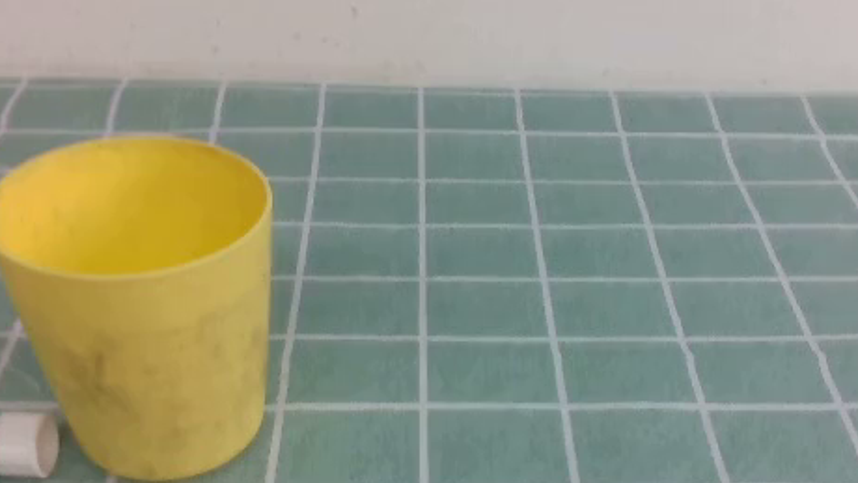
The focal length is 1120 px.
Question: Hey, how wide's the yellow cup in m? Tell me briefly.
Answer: Side to side, the width of the yellow cup is about 0.071 m.

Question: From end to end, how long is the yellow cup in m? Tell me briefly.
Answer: The length of the yellow cup is about 0.106 m.

